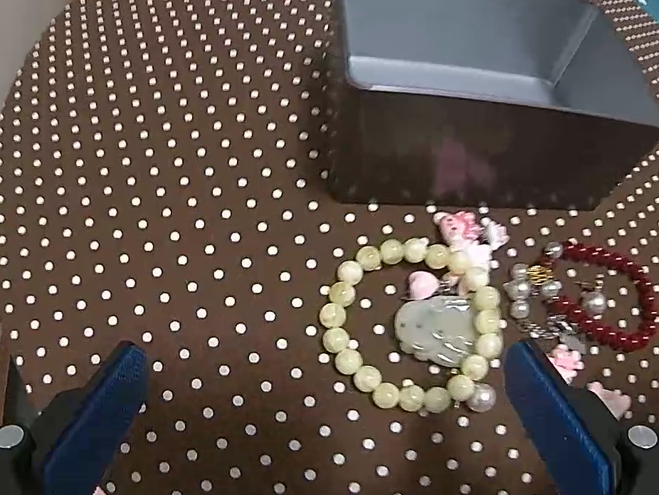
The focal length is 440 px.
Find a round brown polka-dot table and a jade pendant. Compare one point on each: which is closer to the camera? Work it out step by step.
Round brown polka-dot table: at (187, 172), depth ≈ 19.4 cm
Jade pendant: at (433, 325), depth ≈ 16.1 cm
Comparison: 16.1 < 19.4
Answer: jade pendant
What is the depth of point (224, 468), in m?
0.14
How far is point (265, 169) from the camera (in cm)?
19.9
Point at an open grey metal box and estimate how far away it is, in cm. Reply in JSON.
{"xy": [479, 79], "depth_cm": 23.9}
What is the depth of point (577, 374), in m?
0.16
